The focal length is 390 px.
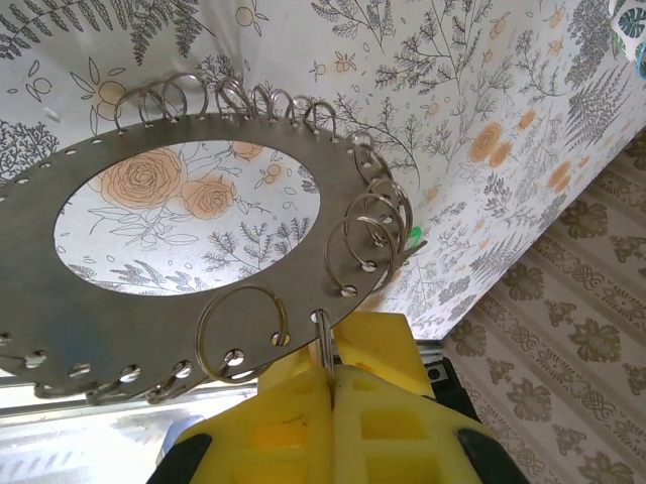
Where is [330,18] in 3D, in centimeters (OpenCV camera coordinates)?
(0.2, -11.4, 19.9)

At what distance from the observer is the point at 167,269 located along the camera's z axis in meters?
0.245

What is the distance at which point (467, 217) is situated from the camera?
1.433 ft

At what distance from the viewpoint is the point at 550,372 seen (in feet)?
2.044

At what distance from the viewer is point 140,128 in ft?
0.591

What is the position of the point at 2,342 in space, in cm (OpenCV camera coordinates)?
(-7.7, 2.4, 9.2)

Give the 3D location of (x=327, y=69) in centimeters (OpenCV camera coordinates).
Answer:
(0.1, -9.6, 21.6)

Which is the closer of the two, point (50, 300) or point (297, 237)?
point (50, 300)

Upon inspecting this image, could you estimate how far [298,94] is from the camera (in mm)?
216

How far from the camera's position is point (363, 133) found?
0.264m

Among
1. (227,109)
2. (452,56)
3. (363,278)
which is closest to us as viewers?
(363,278)

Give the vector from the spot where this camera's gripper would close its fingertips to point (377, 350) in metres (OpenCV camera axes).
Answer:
(0.014, 0.000, 0.033)

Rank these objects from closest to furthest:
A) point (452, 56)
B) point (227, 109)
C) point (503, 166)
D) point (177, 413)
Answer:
1. point (227, 109)
2. point (452, 56)
3. point (177, 413)
4. point (503, 166)

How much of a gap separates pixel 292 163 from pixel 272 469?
203mm

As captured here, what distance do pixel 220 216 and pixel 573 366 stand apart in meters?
0.616

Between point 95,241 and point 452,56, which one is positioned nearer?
point 95,241

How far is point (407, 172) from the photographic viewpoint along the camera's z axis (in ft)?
1.047

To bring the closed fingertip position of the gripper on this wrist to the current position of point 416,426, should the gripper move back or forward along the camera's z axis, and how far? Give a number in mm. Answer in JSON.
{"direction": "back", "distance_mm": 24}

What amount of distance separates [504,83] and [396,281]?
0.732 ft

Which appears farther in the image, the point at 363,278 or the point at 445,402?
the point at 445,402

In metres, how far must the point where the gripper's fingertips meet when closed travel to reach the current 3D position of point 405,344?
0.050

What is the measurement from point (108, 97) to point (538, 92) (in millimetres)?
347

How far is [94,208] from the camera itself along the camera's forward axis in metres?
0.193

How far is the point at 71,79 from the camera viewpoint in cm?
15.4

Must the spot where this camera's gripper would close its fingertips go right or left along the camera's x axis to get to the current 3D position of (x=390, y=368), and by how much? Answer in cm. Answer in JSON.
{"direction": "right", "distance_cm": 1.8}

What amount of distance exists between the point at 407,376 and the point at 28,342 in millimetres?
105

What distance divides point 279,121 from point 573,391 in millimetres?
633
